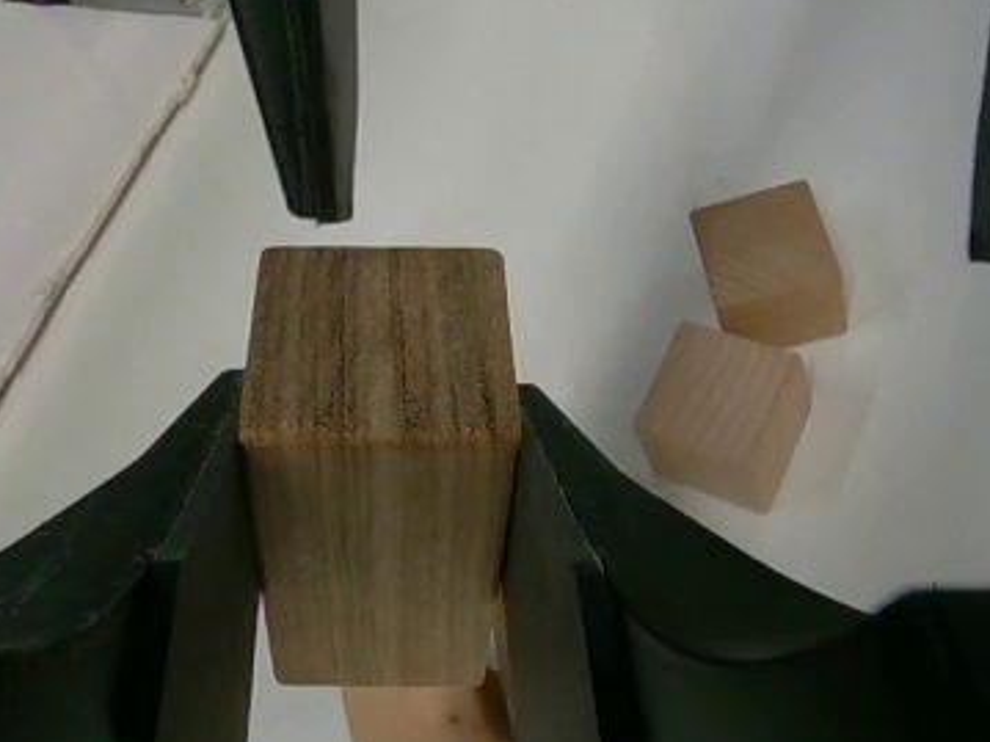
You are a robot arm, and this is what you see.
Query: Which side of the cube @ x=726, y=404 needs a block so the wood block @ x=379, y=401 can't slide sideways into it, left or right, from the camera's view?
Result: left
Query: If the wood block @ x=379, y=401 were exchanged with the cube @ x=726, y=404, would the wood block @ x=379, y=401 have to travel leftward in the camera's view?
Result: no
